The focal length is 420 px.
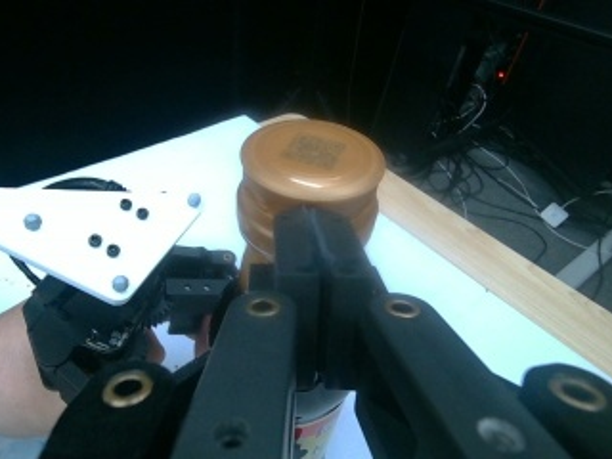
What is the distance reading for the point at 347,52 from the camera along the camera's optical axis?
1.40m

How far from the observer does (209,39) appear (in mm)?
1027

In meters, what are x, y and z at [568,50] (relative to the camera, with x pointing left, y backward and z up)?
(-0.917, -1.520, 0.627)

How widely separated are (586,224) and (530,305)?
1.39 metres

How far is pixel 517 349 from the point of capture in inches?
14.42

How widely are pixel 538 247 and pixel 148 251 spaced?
5.307 feet

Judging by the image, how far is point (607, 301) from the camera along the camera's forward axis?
1328mm

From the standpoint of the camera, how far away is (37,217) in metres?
0.13

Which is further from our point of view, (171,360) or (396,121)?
(396,121)

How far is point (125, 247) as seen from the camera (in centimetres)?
14.6

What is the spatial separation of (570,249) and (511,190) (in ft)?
1.09

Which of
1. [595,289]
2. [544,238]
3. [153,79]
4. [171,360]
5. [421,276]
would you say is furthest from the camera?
[544,238]

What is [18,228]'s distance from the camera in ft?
0.42

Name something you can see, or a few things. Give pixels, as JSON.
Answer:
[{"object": "cap", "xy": [310, 167]}]

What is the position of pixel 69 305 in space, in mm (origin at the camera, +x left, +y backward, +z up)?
(92, -155, -30)

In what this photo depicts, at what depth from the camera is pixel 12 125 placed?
2.562 feet

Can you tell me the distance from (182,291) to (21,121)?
2.698 feet

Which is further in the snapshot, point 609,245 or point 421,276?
point 609,245
